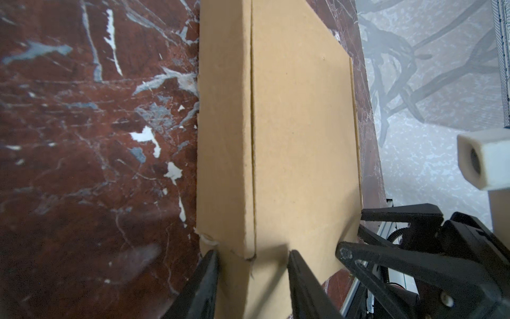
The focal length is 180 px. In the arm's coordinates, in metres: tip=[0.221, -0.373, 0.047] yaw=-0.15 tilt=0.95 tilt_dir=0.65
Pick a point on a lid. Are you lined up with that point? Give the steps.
Lid: at (298, 138)
Where the gripper would land, going straight down: (252, 262)
Error right in the picture ≈ 0.024 m
Error up in the picture ≈ 0.064 m
Picture right, in the arm's axes = (cos(yaw), sin(yaw)) = (cos(-0.15), sin(-0.15)) = (0.989, -0.149)
Picture up, in the arm's axes = (-sin(yaw), cos(yaw)) = (0.149, 0.989)
Move = error right · picture right + error up · picture up = 0.024 · (0.989, -0.149) + 0.064 · (0.149, 0.989) = (0.033, 0.060) m
Target = tip + move = (0.221, -0.373) + (0.033, 0.060) = (0.254, -0.313) m
Length of the move = √(0.033² + 0.060²) = 0.068 m
Lined up (within 0.02 m)? 0.068 ≥ 0.02, so no
